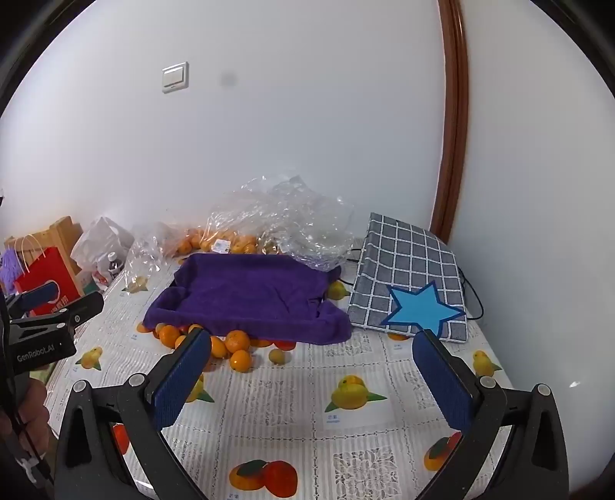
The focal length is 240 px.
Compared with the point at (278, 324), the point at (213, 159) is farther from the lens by 22 cm.
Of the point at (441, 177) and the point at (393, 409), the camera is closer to the point at (393, 409).
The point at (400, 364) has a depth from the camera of 34 cm.
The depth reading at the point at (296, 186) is 63 cm.
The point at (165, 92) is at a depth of 46 cm.
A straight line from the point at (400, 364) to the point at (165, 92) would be 88 cm long.
